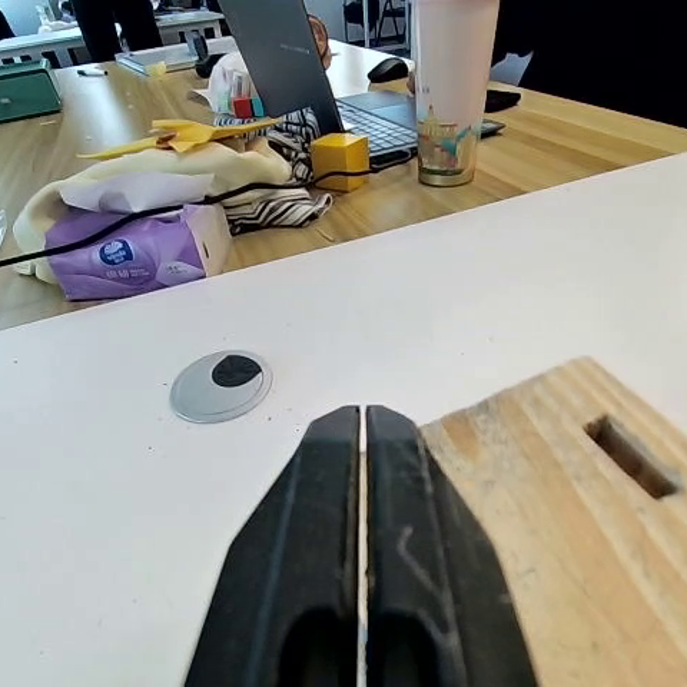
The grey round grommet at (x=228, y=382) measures 60 millimetres across.
